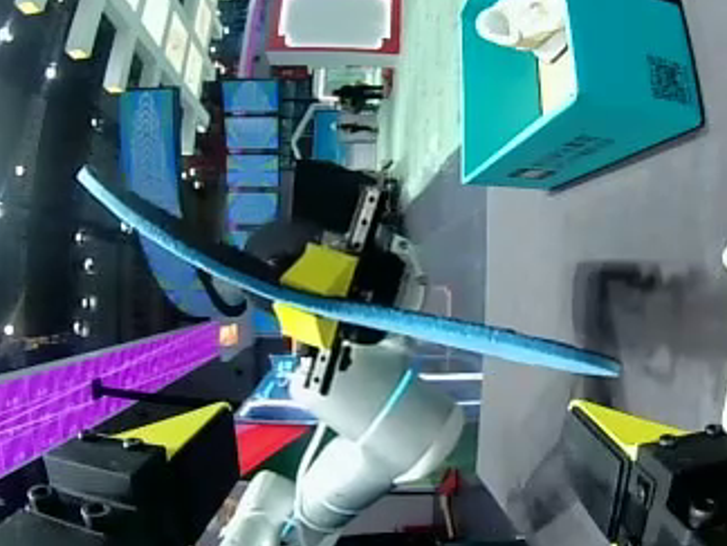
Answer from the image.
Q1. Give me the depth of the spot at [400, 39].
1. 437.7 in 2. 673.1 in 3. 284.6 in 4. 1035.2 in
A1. 3

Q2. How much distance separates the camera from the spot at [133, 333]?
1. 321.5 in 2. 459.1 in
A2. 1

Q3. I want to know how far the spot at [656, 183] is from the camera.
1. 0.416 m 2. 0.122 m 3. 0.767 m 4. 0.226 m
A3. 1

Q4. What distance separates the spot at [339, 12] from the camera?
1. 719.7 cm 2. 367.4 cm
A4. 1

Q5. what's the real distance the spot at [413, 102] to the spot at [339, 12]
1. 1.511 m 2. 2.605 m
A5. 2

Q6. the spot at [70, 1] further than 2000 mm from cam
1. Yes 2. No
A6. 1

